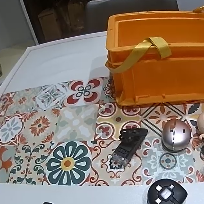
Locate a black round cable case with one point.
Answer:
[167,196]

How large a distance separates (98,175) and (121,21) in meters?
0.352

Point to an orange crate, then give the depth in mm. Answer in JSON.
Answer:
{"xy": [182, 82], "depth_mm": 375}

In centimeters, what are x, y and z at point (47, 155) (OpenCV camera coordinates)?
(-11.2, 10.2, 38.0)

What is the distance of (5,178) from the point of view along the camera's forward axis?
0.364 metres

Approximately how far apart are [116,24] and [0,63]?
1.289m

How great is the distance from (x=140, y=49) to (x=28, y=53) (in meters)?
0.586

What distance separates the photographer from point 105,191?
30.0 centimetres

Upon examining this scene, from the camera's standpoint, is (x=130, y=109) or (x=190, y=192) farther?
(x=130, y=109)

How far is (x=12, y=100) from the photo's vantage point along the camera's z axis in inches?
21.74

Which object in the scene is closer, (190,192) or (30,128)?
(190,192)

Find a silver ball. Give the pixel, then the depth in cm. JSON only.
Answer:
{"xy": [176, 134], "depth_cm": 31.7}

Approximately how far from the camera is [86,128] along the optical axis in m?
0.406

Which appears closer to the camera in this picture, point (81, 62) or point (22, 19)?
point (81, 62)

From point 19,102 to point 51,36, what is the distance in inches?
36.94

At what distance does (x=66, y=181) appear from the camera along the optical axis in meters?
0.329

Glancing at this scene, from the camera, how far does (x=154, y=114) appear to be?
1.298 ft

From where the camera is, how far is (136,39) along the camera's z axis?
19.12 inches

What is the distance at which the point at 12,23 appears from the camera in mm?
1505

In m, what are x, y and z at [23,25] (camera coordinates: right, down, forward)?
(-0.686, -0.685, 1.521)
